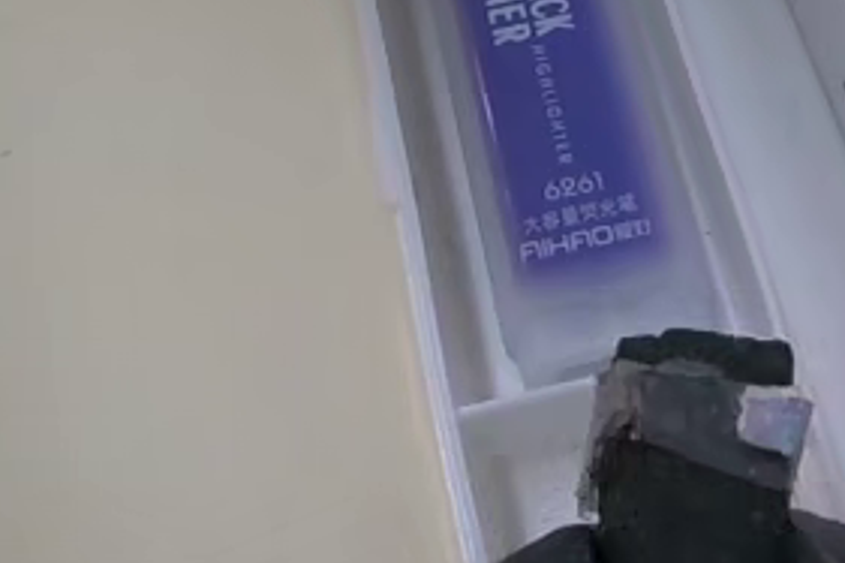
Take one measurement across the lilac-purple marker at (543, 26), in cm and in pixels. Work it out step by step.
Physical size: about 2.4 cm
Edges: (444, 52), (625, 6)
Size in pixels = sqrt((625 - 444)^2 + (52 - 6)^2) = 187 px
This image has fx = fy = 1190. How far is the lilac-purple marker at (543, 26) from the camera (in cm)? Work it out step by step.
Depth = focal length * physical size / size in pixels = 1190 * 2.4 / 187 = 15.3 cm
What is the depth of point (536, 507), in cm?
14.5
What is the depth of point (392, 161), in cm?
16.4
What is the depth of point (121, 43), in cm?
17.7
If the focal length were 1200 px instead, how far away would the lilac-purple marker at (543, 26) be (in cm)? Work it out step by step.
Depth = focal length * physical size / size in pixels = 1200 * 2.4 / 187 = 15.4 cm
